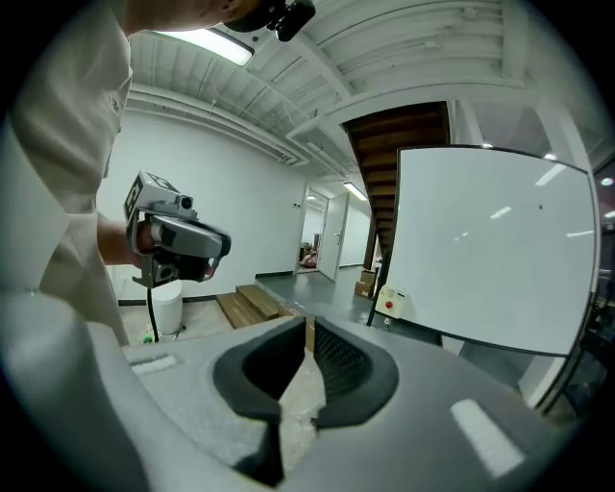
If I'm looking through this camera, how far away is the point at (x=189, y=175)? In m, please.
1.56 m

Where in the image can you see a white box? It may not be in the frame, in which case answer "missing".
(x=390, y=304)

